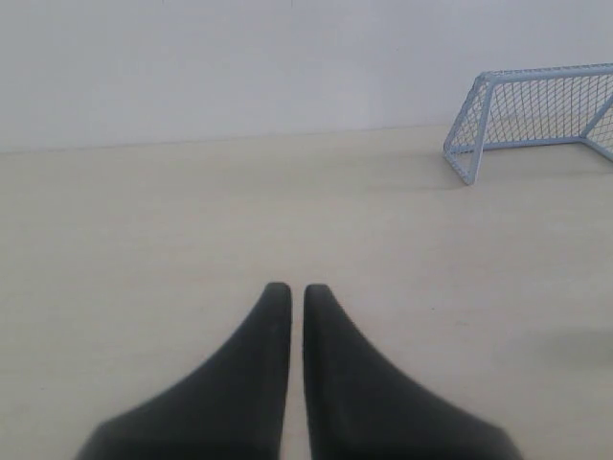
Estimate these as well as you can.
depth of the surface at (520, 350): 33.7 centimetres.
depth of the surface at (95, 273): 44.7 centimetres.
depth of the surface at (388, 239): 46.2 centimetres.
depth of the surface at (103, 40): 61.0 centimetres.
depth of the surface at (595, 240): 43.6 centimetres.
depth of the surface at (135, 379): 34.2 centimetres.
